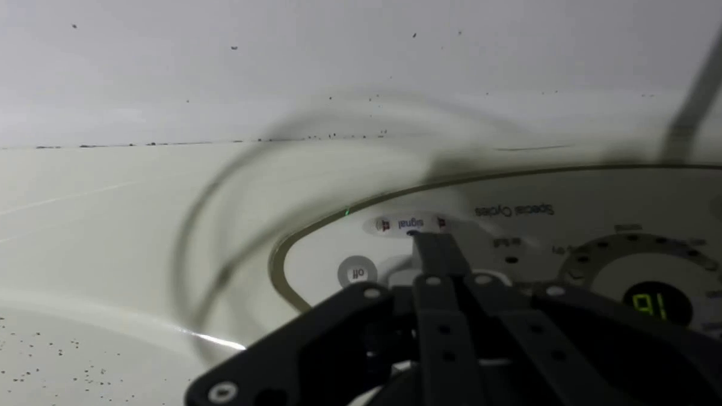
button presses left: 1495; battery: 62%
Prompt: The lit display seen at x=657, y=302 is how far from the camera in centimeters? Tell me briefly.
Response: Close to 20.8 cm.

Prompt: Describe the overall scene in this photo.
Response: A black gripper reaches in from the bottom edge over the control panel of a pale appliance, which appears upside down. The panel has a curved border, printed labels, and a dial around a glowing readout. The pale surfaces around it are speckled with small dark specks, and soft shadows fall across them.

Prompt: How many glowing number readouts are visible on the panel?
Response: There is one glowing number readout.

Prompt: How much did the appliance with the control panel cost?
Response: The photo can't show what the appliance cost, so I can't tell.

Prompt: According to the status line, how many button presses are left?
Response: There are 1495 button presses left.

